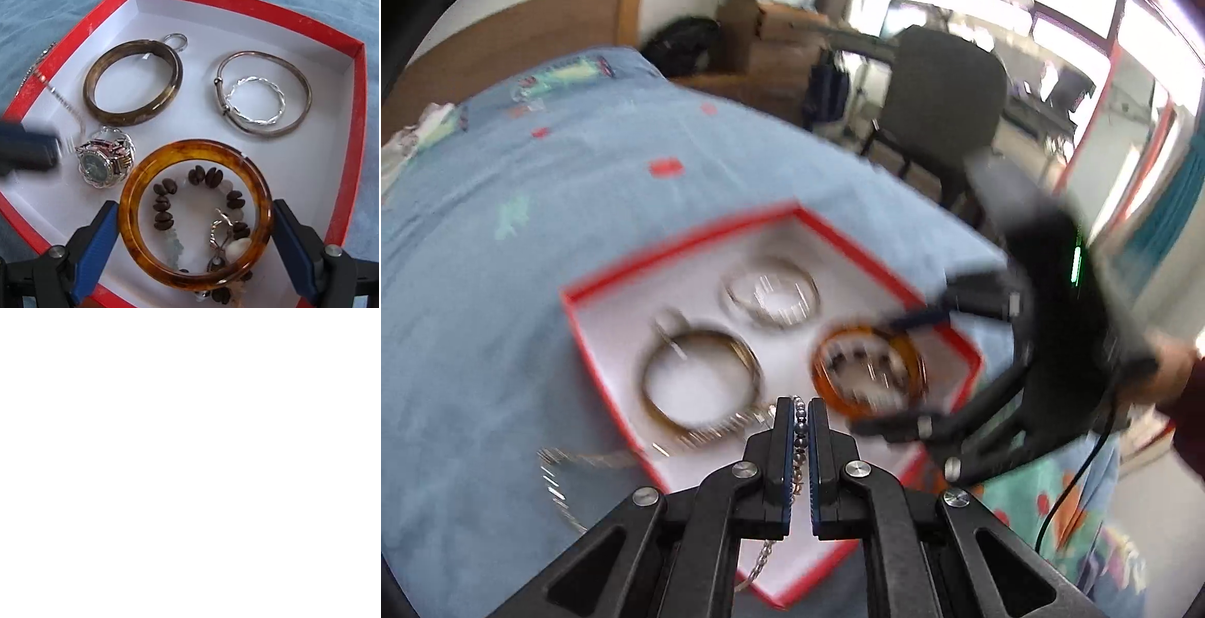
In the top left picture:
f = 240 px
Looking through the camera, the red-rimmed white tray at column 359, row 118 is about 10.8 centimeters away.
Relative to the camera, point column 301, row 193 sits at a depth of 12.7 centimeters.
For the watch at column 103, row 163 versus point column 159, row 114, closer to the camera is the watch at column 103, row 163.
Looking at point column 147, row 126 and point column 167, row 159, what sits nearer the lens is point column 167, row 159.
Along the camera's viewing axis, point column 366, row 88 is 10.8 centimeters out.
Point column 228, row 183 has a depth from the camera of 13.4 centimeters.
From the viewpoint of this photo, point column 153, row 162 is 12.3 centimeters away.
